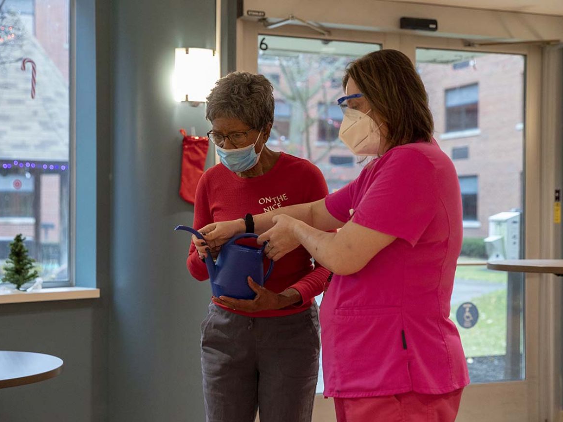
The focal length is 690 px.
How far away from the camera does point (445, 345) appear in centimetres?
134

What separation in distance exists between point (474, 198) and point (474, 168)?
0.17 m

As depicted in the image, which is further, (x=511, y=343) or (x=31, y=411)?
(x=511, y=343)

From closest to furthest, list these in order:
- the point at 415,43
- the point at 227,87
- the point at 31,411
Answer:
the point at 227,87 → the point at 31,411 → the point at 415,43

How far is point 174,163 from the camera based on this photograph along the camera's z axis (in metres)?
3.13

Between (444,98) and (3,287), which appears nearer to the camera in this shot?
(3,287)

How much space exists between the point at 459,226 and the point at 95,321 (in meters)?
2.25

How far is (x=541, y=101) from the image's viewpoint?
410 centimetres

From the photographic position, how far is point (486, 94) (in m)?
4.07

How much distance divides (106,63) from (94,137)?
35 centimetres

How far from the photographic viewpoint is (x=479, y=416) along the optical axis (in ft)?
12.9

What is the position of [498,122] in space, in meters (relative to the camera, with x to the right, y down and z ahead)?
(1.29, -0.52, 4.09)

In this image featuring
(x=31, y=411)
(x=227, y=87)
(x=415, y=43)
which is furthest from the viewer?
(x=415, y=43)

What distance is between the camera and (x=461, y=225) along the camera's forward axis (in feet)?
4.50

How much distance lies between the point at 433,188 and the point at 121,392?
2286 millimetres

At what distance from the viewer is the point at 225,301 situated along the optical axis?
1605mm

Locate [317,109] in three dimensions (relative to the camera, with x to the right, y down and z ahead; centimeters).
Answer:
(19, -55, 372)

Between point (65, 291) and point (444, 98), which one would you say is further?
point (444, 98)

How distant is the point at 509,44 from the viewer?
399cm

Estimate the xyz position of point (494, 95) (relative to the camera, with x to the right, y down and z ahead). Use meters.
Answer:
(1.26, -0.68, 4.08)

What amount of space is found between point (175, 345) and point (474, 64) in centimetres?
235

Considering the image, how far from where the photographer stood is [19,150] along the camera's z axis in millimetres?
3238

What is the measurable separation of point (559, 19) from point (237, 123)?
9.60ft
